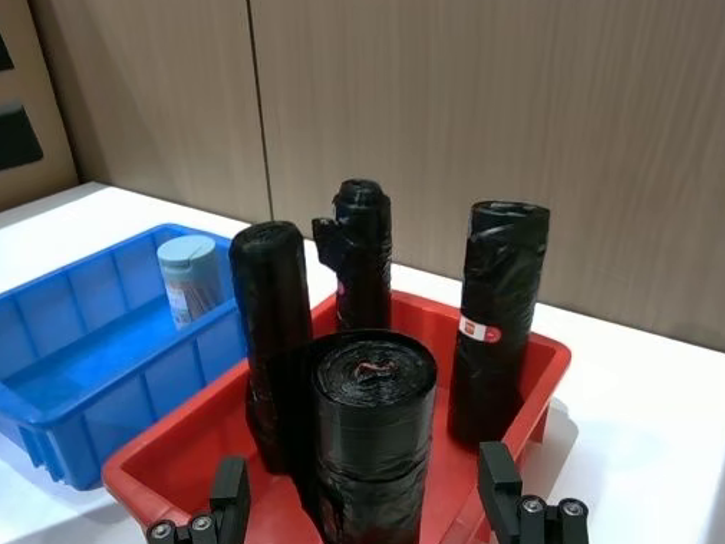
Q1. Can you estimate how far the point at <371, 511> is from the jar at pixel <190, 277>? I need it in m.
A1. 0.312 meters.

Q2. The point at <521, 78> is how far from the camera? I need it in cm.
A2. 47.7 centimeters.

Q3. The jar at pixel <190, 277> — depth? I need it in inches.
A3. 18.5 inches.

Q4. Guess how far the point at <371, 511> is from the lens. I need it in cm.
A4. 20.8 centimeters.

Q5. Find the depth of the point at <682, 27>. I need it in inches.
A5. 15.8 inches.

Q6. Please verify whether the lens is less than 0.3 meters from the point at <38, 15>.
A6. Nope.

